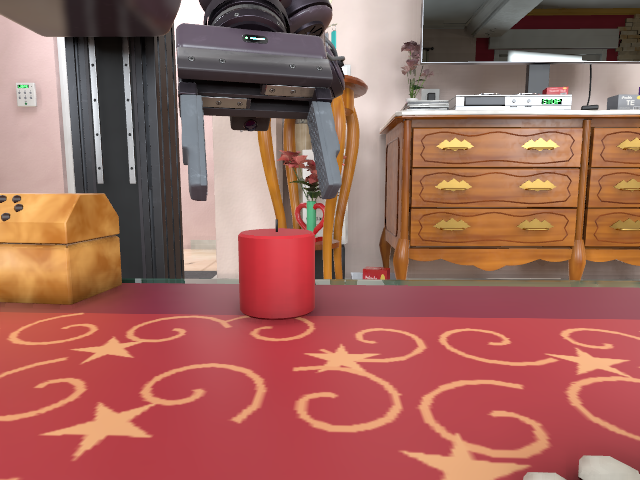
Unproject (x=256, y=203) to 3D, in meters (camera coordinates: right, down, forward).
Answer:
(-0.273, -0.157, 1.855)

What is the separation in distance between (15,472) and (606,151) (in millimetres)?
1829

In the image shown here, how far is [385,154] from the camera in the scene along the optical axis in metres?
2.044

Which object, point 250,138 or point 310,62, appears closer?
point 310,62

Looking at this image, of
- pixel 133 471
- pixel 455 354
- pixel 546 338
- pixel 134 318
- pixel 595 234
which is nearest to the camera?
pixel 133 471

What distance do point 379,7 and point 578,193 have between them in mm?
1179

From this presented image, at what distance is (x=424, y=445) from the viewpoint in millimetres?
133

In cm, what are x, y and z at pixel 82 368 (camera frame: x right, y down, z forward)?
(-10.3, 5.6, 18.8)

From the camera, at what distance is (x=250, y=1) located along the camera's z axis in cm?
32.6

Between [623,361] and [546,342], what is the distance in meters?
0.033

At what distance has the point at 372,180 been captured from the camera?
6.761 ft

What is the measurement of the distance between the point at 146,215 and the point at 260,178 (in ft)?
3.495

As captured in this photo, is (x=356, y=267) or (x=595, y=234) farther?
(x=356, y=267)

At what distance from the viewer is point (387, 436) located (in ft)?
0.451

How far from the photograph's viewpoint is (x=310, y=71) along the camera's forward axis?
1.048 feet

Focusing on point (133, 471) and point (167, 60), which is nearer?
point (133, 471)

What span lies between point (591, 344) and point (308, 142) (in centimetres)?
179.3

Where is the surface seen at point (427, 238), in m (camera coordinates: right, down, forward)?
(0.394, -0.005, 1.581)

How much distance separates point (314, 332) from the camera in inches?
9.22

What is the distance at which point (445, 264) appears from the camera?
210.6 cm

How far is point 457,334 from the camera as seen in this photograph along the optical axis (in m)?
0.231

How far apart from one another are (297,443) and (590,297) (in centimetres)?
26.5

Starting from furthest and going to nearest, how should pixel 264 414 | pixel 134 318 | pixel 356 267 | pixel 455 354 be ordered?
pixel 356 267 > pixel 134 318 > pixel 455 354 > pixel 264 414
